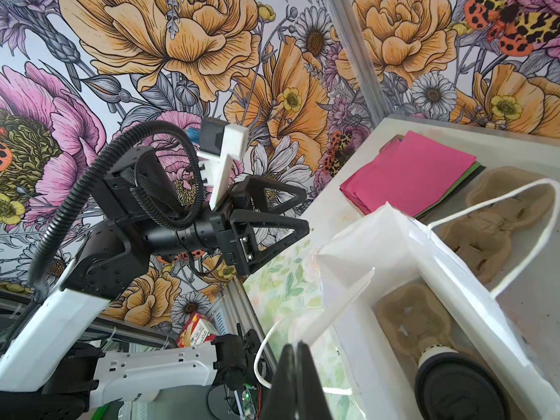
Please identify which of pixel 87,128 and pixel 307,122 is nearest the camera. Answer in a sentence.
Pixel 87,128 is nearer the lens.
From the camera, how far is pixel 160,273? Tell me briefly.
Depth: 70.4 centimeters.
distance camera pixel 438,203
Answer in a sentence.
It's about 43.9 centimeters away.
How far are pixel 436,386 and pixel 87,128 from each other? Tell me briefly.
Approximately 71.9 centimeters.
